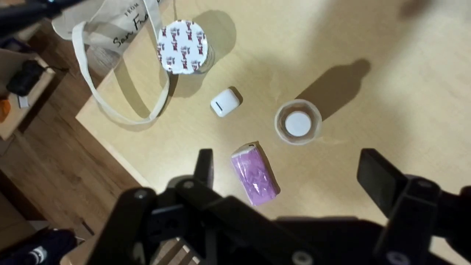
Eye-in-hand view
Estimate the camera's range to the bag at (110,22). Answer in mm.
~589 mm
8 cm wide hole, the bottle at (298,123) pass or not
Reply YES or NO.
YES
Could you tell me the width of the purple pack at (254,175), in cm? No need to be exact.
~7 cm
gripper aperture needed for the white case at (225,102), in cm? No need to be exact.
~5 cm
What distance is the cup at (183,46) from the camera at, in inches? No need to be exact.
~19 in
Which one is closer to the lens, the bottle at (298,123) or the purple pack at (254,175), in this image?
the bottle
